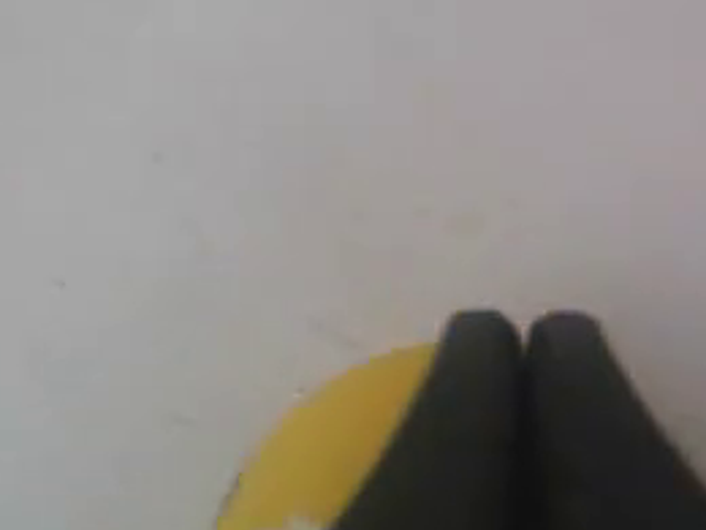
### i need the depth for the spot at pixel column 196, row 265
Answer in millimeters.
188 mm

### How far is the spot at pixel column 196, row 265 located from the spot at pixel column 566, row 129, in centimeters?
5.4 cm

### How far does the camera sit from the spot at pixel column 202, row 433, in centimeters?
18.6 cm

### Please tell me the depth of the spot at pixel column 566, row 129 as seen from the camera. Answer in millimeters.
173 mm

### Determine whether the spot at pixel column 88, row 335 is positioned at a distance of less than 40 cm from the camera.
yes

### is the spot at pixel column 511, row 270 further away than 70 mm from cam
yes

